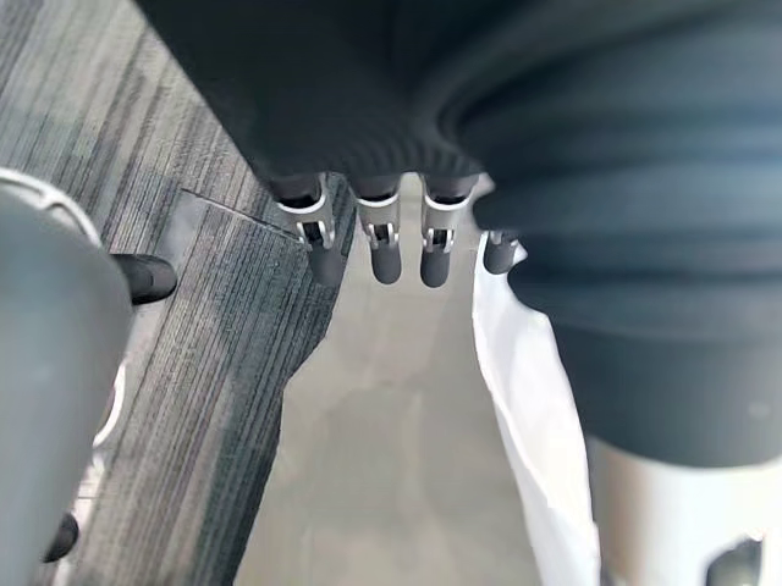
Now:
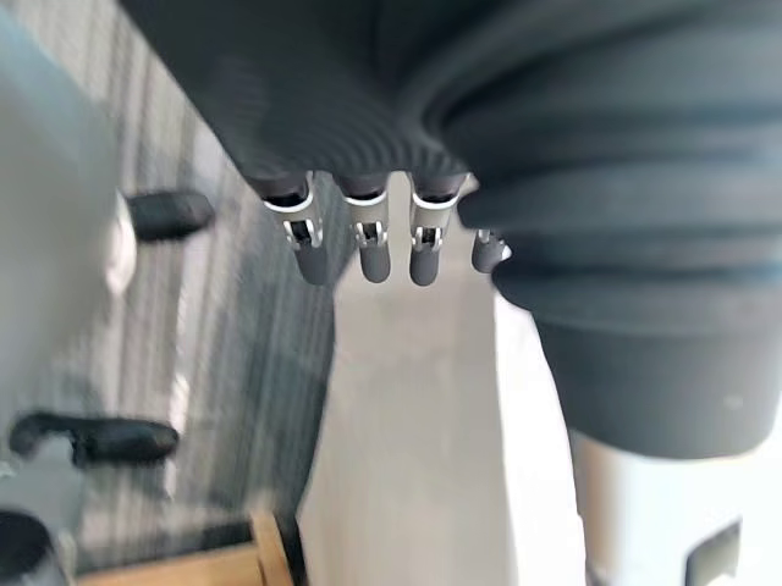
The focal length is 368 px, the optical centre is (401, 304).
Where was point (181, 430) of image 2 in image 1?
[84, 520]
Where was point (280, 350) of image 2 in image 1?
[220, 435]
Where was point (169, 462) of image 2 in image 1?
[62, 557]
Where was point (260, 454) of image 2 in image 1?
[173, 558]
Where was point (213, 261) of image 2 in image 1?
[167, 331]
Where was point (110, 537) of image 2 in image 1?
out of view
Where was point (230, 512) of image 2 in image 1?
out of view
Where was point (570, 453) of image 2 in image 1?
on the gripper
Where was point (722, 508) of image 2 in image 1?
on the gripper
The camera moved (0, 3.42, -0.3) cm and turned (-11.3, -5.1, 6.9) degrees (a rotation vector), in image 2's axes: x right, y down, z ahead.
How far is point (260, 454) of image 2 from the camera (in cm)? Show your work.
Match in image 1: (173, 558)
Lens distortion: small
Without the rotation = (173, 558) rotated by (11.3, 5.1, -6.9) degrees = (260, 474)
Shift in y = 474 - 454 = 20 px
Pixels from centre = 474 - 304 = 170 px
Depth = (focal length · move down - pixels from centre · move ahead) / shift = (368 · 3.42 - 170 · (-0.3)) / 20 = (1258.56 - (-51)) / 20 = 1309.56 / 20 = 65.5 cm
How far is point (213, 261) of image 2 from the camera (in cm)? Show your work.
Match in image 1: (167, 331)
Lens distortion: small
Without the rotation = (167, 331) rotated by (11.3, 5.1, -6.9) degrees = (211, 283)
Shift in y = 283 - 261 = 22 px
Pixels from centre = 283 - 304 = -21 px
Depth = (focal length · move down - pixels from centre · move ahead) / shift = (368 · 3.42 - (-21) · (-0.3)) / 22 = (1258.56 - 6.3) / 22 = 1252.26 / 22 = 56.9 cm
